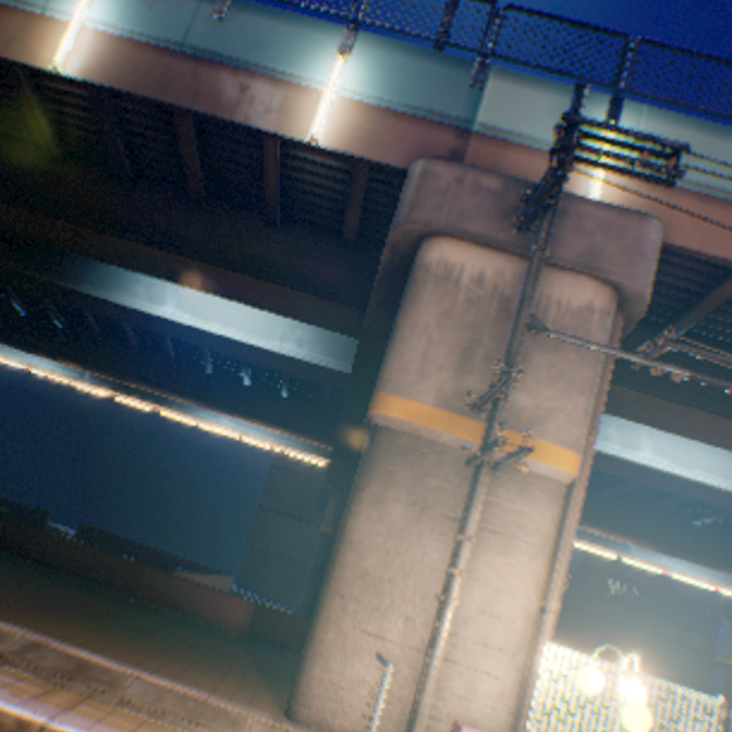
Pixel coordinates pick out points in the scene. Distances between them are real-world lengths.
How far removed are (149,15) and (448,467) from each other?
1011 cm

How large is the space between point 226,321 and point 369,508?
11.8 m

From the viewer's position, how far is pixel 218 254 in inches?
661

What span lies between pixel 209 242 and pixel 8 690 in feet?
36.2

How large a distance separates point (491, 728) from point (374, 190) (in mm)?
9655

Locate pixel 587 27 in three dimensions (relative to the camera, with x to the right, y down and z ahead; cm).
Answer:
(401, -628, 1478)

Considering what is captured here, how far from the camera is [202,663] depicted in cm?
1284

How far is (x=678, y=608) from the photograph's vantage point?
5372 cm

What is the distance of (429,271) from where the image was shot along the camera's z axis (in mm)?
12597

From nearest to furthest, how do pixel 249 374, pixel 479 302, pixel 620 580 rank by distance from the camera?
pixel 479 302
pixel 249 374
pixel 620 580

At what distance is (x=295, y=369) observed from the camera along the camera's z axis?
76.1ft

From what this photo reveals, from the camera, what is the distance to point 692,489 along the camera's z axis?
22963 mm

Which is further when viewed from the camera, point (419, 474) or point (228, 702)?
point (419, 474)

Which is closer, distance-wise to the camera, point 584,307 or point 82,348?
point 584,307

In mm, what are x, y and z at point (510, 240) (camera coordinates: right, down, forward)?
(2265, -2032, 12728)

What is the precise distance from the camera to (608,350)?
1065 centimetres

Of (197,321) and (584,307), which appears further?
(197,321)

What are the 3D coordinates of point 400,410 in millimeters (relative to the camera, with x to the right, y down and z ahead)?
(472, 682, 11911)

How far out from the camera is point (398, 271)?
1378cm

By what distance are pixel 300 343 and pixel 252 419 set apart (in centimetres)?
1234

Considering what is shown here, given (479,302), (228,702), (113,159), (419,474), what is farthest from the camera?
(113,159)

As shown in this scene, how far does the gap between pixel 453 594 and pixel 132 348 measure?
2615 centimetres

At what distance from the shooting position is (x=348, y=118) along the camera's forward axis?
14.0 metres
